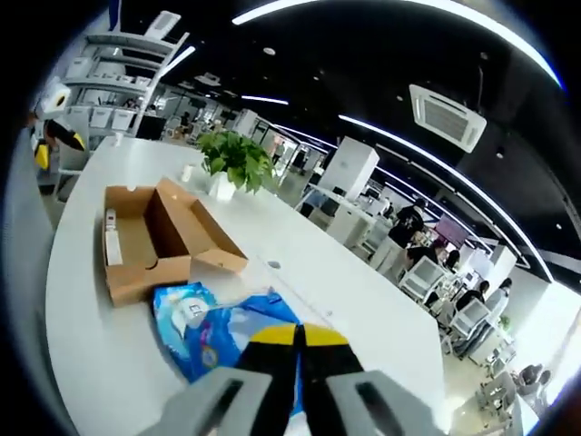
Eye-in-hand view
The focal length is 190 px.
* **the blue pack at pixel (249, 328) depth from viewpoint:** 4.8 in
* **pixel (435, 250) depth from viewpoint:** 87.0 in
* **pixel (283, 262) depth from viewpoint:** 23.6 in
